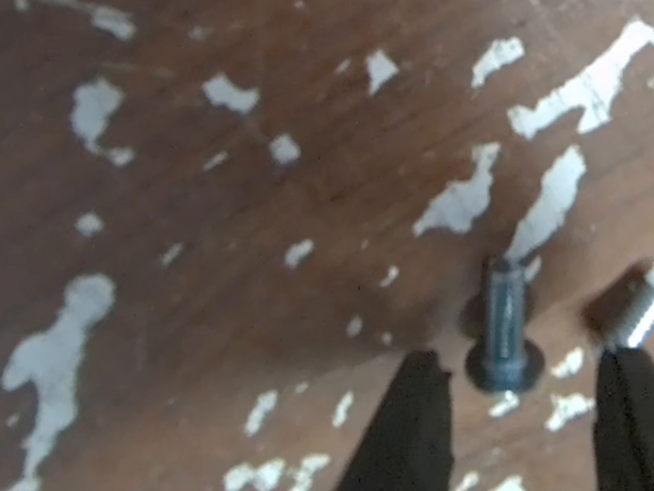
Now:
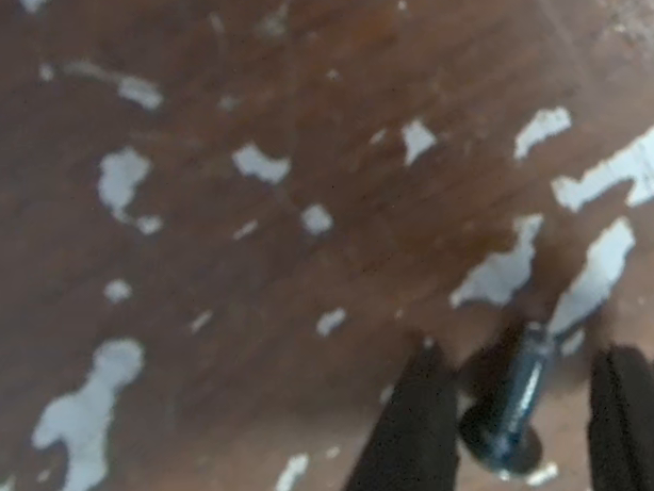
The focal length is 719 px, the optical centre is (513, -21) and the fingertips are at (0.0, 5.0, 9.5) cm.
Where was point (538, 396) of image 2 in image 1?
[507, 325]
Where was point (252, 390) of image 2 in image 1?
[222, 325]
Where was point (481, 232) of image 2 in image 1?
[442, 161]
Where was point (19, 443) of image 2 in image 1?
out of view
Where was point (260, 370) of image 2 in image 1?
[229, 304]
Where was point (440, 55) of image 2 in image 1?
out of view
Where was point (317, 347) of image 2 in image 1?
[286, 280]
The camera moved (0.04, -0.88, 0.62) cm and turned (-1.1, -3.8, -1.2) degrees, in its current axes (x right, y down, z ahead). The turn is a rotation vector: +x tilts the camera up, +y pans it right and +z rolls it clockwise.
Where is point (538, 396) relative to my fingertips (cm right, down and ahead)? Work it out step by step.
Match in image 1: (507, 325)
Lens distortion: small
With the camera's turn undone = (507, 325) rotated by (1.1, 3.8, 1.2) degrees = (548, 309)
Parallax in y = 309 - 396 = -87 px
Pixels from centre = 309 - (-21) = 330 px
Depth = (focal length × move down - pixels from centre × move ahead) / parallax = (719 × (-0.88) - 330 × 0.62) / (-87) = (-632.72 - 204.6) / (-87) = -837.32 / (-87) = 9.6 cm
Right of the camera ≈ 0.3 cm
Down from the camera ≈ 5.2 cm
Offset = (right, down, depth) - fingertips = (0.3, 5.2, 9.6) - (0.0, 5.0, 9.5) = (0.3, 0.2, 0.1) cm
Between the fingers? yes
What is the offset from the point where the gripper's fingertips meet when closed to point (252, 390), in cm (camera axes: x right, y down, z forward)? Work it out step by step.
Match in image 1: (222, 325)
Lens distortion: small
With the camera's turn undone = (222, 325) rotated by (1.1, 3.8, 1.2) degrees = (272, 295)
Parallax in y = 295 - 390 = -95 px
Pixels from centre = 295 - (-21) = 316 px
Depth = (focal length × move down - pixels from centre × move ahead) / parallax = (719 × (-0.88) - 316 × 0.62) / (-95) = (-632.72 - 195.92) / (-95) = -828.64 / (-95) = 8.7 cm
Right of the camera ≈ -3.2 cm
Down from the camera ≈ 4.7 cm
Offset = (right, down, depth) - fingertips = (-3.2, 4.7, 8.7) - (0.0, 5.0, 9.5) = (-3.2, -0.3, -0.8) cm
Between the fingers? maybe
